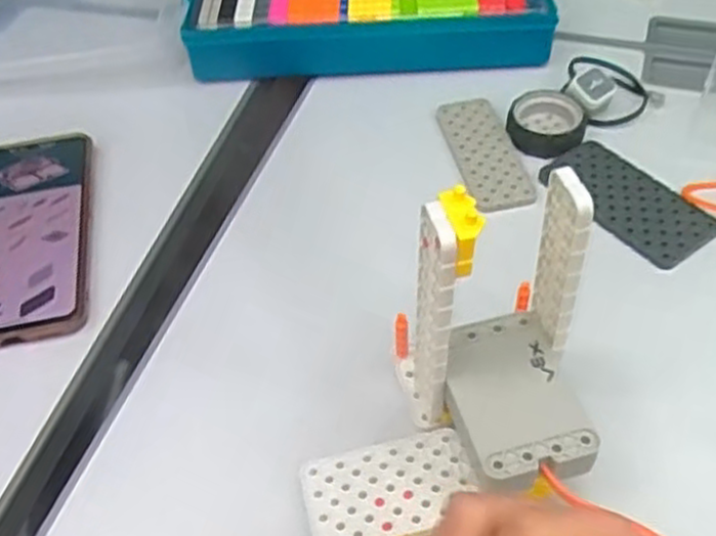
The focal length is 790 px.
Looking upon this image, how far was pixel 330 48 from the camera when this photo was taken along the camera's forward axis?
1.805 feet

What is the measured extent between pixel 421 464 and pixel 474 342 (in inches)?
2.38

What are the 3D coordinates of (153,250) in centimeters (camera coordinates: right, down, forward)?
(-12.1, -1.1, 46.4)

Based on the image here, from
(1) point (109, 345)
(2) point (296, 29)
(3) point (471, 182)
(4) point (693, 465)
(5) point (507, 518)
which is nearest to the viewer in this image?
(5) point (507, 518)

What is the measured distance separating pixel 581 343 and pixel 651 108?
20.4 centimetres

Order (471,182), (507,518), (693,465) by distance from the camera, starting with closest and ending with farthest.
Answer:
(507,518) → (693,465) → (471,182)

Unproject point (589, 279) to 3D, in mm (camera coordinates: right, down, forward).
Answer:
(123, 6, 419)

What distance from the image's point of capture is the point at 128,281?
1.456ft

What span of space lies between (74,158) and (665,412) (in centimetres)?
37.8

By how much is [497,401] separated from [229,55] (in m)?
0.329

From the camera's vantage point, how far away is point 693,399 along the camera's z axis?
0.375 metres

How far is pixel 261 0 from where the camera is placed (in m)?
0.559

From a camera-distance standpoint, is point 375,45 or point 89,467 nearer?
point 89,467

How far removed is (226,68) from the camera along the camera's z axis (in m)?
0.549

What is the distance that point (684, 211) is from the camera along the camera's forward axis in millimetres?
452

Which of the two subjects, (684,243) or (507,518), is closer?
(507,518)

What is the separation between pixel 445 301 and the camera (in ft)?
0.984

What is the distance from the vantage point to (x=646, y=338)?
1.299ft

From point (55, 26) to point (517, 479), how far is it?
52.2 centimetres

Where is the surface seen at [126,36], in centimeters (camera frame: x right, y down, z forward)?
(-18.0, -18.0, 61.2)

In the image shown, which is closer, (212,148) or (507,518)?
(507,518)

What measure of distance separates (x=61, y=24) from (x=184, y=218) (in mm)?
254

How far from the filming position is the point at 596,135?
49.8 cm
